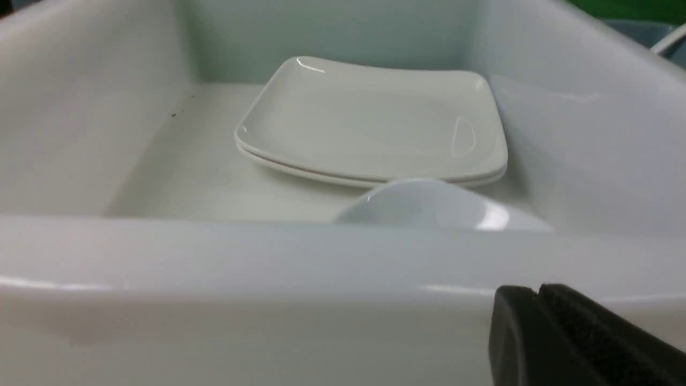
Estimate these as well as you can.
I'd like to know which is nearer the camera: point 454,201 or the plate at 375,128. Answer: Point 454,201.
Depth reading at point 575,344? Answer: Roughly 9.3 centimeters from the viewpoint.
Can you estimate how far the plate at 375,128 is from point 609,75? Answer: The distance is about 21.3 centimeters.
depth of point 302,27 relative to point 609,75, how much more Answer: My estimate is 23.7 centimeters.
